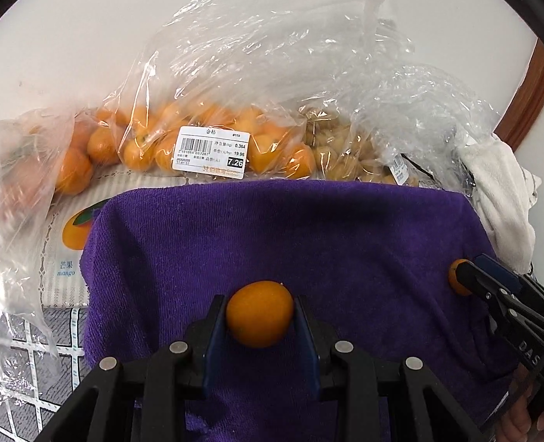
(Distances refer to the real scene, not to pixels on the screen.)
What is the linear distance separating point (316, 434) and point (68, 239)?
212 mm

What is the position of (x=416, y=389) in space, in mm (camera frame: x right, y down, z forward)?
(47, 52, 51)

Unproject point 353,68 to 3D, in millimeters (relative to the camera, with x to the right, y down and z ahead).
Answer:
(87, -163, 204)

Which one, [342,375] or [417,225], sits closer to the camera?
[342,375]

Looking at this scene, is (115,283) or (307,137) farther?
(307,137)

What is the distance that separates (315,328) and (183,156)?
0.495 ft

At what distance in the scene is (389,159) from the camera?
0.661 feet

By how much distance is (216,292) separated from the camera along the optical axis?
0.13m

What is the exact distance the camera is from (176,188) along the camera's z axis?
12.8cm

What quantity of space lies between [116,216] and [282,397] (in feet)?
0.45

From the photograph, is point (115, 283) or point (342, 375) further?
point (115, 283)

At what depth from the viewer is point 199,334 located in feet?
0.27

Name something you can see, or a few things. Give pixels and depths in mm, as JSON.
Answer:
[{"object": "purple towel", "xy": [303, 225], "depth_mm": 159}, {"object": "small orange fruit", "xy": [259, 314], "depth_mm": 102}]

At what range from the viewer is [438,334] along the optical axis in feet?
0.46

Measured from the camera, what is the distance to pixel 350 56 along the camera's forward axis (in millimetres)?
197

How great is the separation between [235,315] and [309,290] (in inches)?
2.24

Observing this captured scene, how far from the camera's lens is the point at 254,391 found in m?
0.10

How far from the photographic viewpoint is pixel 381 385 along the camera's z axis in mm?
61
